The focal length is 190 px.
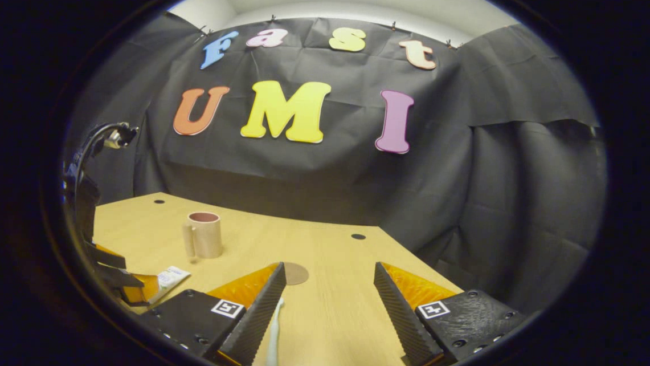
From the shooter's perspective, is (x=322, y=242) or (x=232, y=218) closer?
(x=322, y=242)

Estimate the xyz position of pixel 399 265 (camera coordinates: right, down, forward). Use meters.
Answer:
(0.182, 0.232, 0.382)

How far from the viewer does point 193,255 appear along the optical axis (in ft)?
0.791

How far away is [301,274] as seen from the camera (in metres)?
0.317

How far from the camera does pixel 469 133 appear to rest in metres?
0.622

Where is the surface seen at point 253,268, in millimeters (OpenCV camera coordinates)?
(-145, 191, 306)

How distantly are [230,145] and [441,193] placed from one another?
3.036 ft

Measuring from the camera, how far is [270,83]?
2.293 feet

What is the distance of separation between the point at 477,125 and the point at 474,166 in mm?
222

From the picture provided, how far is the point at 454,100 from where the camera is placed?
2.078 feet

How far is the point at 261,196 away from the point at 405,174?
1.933 ft

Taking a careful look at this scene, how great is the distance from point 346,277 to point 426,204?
53.5 centimetres

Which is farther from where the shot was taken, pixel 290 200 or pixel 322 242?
pixel 290 200

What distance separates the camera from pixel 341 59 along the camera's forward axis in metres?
0.694

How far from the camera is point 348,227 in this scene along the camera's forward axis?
66.9 cm

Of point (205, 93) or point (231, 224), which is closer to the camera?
point (231, 224)

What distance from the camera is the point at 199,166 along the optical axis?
666 mm
